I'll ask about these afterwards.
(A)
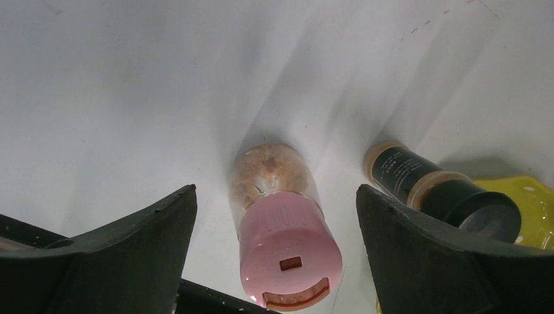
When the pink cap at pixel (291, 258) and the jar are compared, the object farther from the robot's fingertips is the jar.
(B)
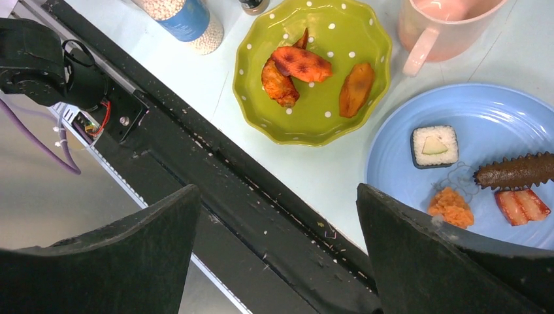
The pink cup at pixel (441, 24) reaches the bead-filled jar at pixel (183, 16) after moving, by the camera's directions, 10 in left, 2 in up and 3 in forward.
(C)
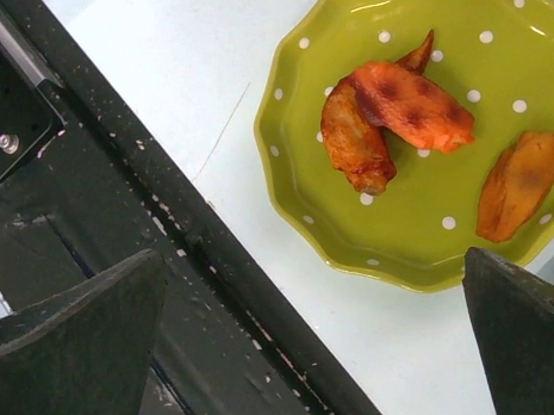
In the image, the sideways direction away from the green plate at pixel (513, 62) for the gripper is left.
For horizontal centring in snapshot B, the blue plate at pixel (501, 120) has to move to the left.
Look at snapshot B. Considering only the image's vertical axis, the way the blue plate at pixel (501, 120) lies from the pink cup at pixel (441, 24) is down.
